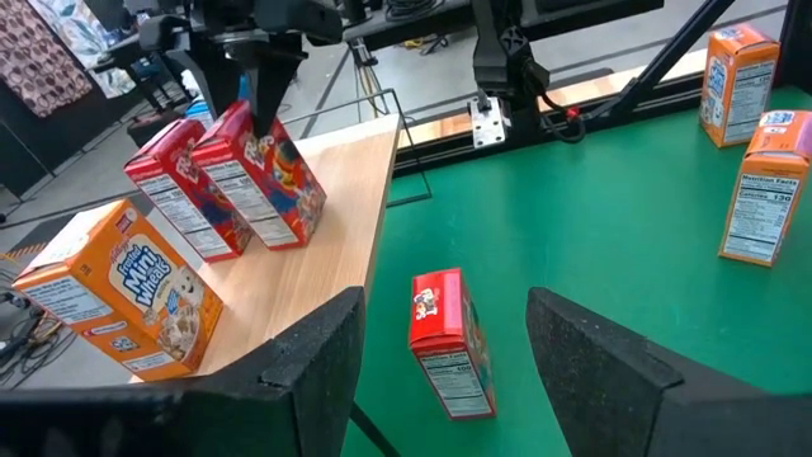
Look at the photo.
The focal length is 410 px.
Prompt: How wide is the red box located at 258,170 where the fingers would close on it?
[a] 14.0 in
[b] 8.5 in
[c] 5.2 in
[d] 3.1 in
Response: d

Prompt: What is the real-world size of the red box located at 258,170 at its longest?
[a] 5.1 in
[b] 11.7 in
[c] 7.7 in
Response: a

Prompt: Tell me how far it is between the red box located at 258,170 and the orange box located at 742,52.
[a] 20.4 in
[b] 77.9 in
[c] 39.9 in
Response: a

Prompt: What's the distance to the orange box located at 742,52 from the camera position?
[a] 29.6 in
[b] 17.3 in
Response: b

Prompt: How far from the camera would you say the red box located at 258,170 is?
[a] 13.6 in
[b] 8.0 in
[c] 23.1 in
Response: a

